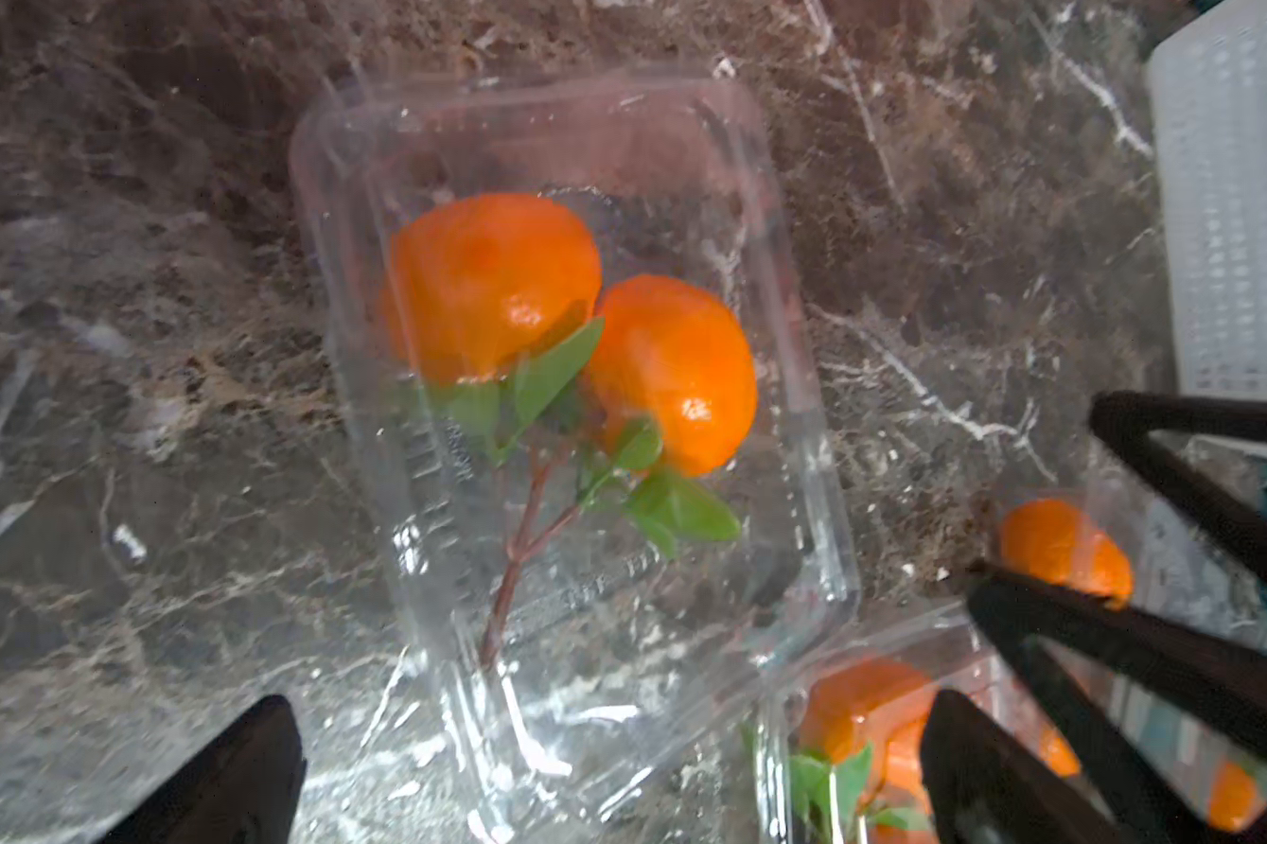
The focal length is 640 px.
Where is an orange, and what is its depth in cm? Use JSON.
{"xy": [491, 285], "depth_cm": 15.4}
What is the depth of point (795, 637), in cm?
27.9
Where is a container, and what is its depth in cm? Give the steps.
Pixel: (636, 648)
Edge pixels: (514, 81), (655, 767)
Apparent span = sqrt((655 - 514)**2 + (767 - 81)**2) = 700 px
Physical span ~ 24.0 cm
Distance from the camera = focal length * physical span / apparent span = 640 * 24.0 / 700 = 21.9 cm
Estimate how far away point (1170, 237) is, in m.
0.48
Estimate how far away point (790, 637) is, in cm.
27.7
